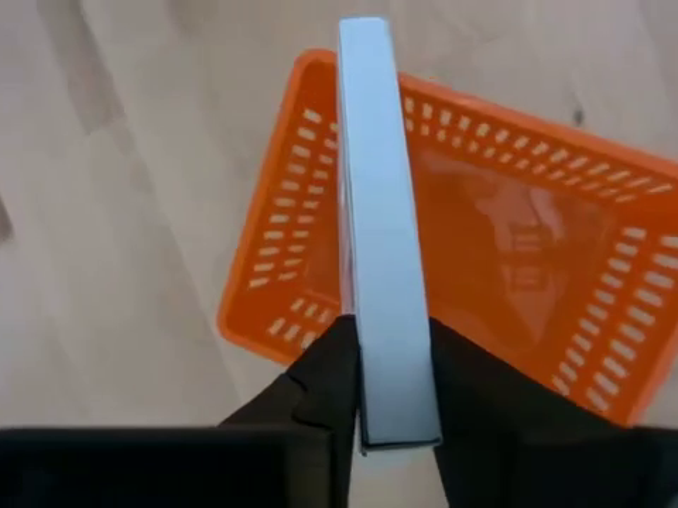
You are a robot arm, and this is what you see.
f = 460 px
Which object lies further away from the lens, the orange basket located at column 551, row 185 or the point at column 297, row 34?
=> The point at column 297, row 34 is farther.
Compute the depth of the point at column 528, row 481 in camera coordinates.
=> I'd estimate 5.3 centimeters.
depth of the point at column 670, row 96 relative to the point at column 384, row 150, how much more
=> 8.1 centimeters.
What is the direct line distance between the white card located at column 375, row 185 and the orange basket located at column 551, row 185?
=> Roughly 11.4 centimeters in a straight line.
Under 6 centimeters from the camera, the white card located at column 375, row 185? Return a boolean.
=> false
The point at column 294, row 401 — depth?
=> Roughly 6.5 centimeters.
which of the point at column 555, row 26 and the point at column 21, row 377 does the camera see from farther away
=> I'd go with the point at column 21, row 377.
